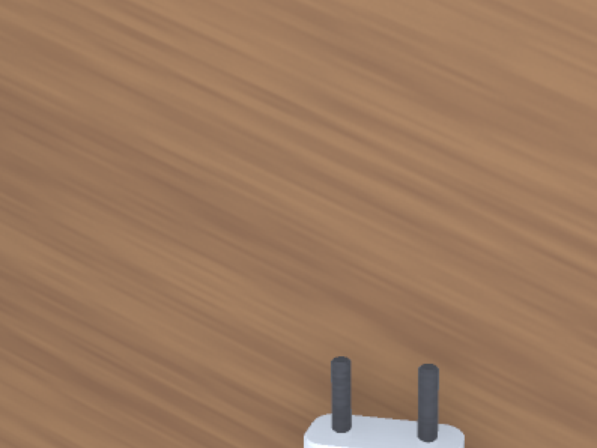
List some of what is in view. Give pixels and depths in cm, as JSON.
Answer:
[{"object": "charger", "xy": [382, 442], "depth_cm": 16.1}]

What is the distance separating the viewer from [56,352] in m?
0.20

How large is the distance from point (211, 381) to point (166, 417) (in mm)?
16

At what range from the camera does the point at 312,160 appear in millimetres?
166

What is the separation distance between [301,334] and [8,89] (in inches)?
3.50

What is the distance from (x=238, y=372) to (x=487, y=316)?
0.06 m

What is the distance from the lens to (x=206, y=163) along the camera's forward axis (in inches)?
6.82

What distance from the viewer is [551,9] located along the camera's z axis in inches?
5.68

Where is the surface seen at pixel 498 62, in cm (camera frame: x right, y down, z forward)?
(4.0, -3.2, 14.9)

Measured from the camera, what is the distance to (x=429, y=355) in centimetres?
16.7

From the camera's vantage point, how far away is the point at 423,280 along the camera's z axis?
0.16 metres

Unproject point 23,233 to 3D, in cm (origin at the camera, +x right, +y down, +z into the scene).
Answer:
(-6.6, 0.2, 19.2)

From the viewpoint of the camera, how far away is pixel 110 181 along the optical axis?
181 mm

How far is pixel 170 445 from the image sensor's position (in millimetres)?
192

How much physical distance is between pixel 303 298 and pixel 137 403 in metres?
0.05
